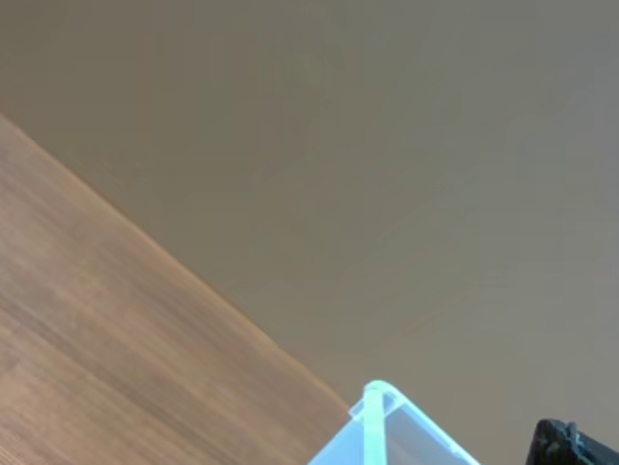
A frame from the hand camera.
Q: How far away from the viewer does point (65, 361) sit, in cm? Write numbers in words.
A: Forty centimetres.
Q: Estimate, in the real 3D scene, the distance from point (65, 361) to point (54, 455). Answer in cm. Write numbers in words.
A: Eight centimetres.
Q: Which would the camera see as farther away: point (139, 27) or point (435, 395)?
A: Point (435, 395).
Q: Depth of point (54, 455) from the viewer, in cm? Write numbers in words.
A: Thirty-four centimetres.
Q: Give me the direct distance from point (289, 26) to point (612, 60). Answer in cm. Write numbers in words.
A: Thirty centimetres.
